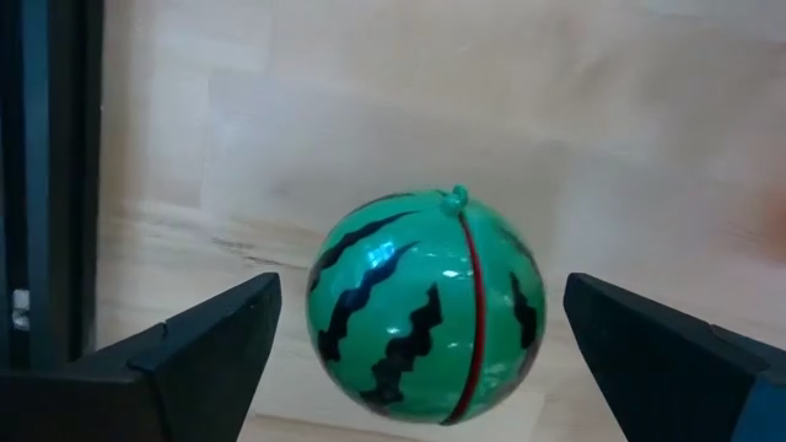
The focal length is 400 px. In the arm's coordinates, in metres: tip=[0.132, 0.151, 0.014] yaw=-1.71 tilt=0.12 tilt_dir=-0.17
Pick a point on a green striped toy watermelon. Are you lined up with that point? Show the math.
Green striped toy watermelon: pixel (423, 306)
Spot straight below the gripper: (432, 294)
Offset right in the image ~ -0.004 m
Offset up in the image ~ 0.008 m, ignoring height (the point only appears below the landing spot because of the viewpoint)
Image right, in the arm's axes = (cos(yaw), sin(yaw)) = (cos(-1.71), sin(-1.71)) = (-0.139, -0.990)
Image up, in the arm's axes = (-sin(yaw), cos(yaw)) = (0.990, -0.139)
Move = offset right * image right + offset up * image up = -0.004 * (-0.139, -0.990) + 0.008 * (0.990, -0.139) = (0.008, 0.003) m
New position = tip + move = (0.132, 0.151) + (0.008, 0.003) = (0.140, 0.154) m
Length of the move = sqrt(0.008**2 + 0.003**2) = 0.009 m
Lined up (within 0.02 m)? 0.009 < 0.02, so yes
